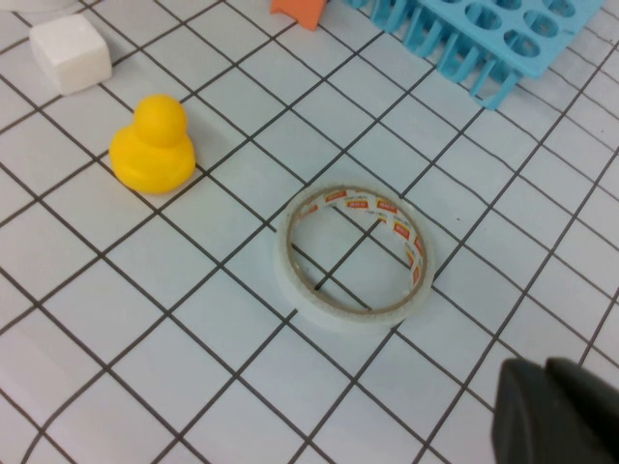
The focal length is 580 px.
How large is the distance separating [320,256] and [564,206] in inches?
7.32

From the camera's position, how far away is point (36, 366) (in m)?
0.28

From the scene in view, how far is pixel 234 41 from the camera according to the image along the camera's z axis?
0.41 meters

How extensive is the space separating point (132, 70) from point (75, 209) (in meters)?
0.11

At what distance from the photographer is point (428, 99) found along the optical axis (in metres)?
0.43

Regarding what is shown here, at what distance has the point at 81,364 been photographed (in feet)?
0.93

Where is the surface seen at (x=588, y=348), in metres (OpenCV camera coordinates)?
(0.173, 0.067, 0.356)

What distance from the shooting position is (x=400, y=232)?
357 mm

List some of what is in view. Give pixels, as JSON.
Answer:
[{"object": "tape ring", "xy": [353, 253]}]

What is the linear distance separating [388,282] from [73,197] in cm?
18.5

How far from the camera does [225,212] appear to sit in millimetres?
343

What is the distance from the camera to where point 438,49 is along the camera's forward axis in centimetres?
45.2

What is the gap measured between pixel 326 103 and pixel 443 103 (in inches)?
3.56

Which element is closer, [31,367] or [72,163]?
[31,367]

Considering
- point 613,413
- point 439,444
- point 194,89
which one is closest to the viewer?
point 613,413

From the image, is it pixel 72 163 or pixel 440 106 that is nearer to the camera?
pixel 72 163

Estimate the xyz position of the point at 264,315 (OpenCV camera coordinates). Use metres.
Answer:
(-0.020, 0.042, 0.317)

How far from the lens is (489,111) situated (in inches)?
17.14
